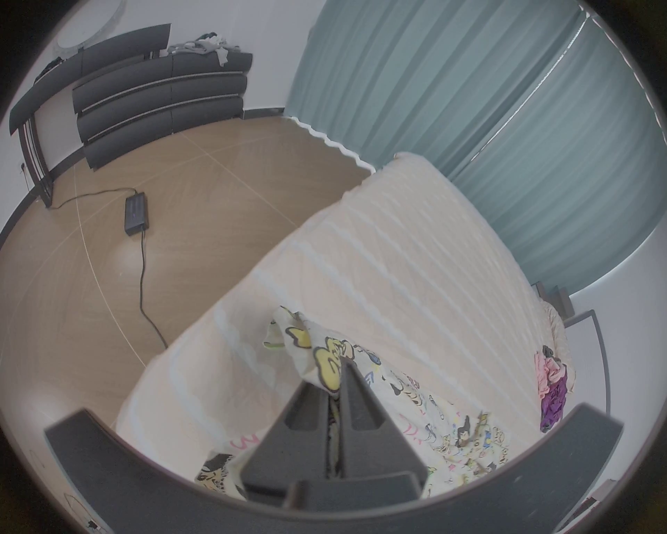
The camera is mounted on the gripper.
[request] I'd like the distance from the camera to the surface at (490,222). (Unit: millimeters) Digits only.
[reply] 1138
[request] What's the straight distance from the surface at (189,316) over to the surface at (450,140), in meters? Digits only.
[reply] 1.745
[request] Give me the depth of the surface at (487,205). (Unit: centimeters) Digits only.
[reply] 108.2
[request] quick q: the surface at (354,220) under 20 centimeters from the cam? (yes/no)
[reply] no
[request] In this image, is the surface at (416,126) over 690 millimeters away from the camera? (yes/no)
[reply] yes
